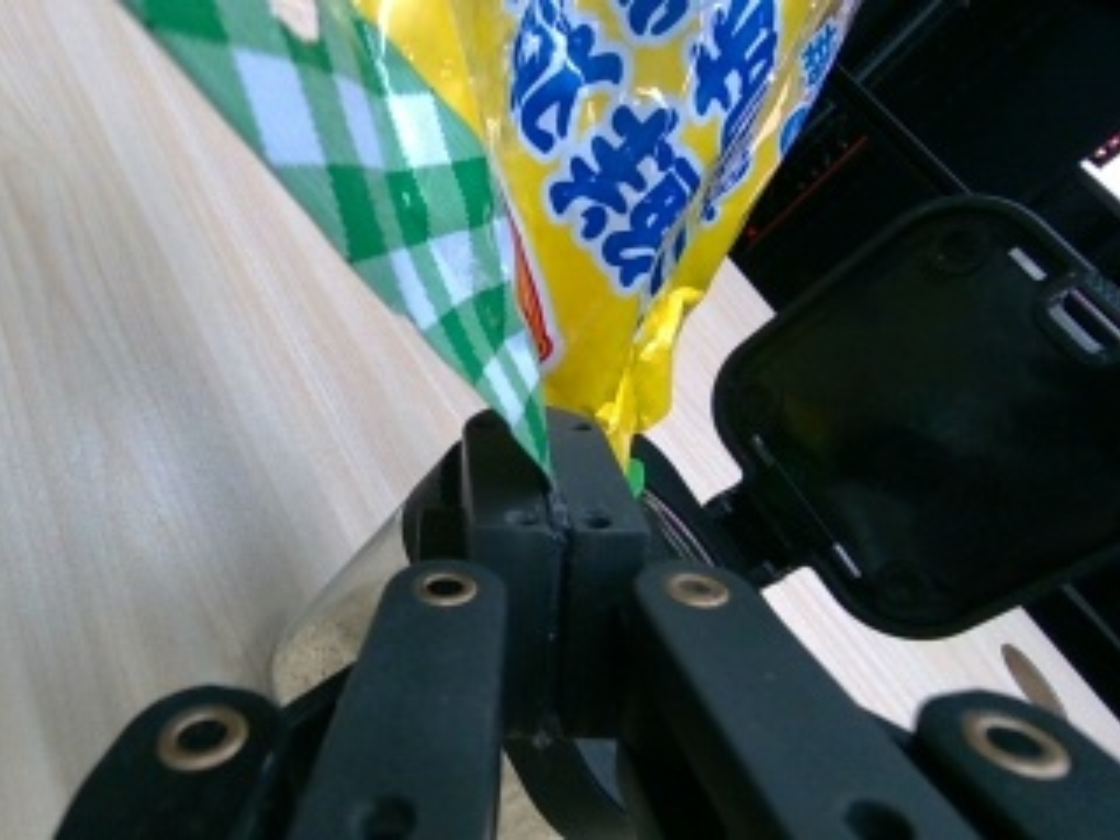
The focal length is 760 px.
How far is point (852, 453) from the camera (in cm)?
16.2
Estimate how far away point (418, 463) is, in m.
0.254
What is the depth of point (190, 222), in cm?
26.4
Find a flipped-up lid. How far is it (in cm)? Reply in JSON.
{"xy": [960, 414], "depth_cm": 14.8}
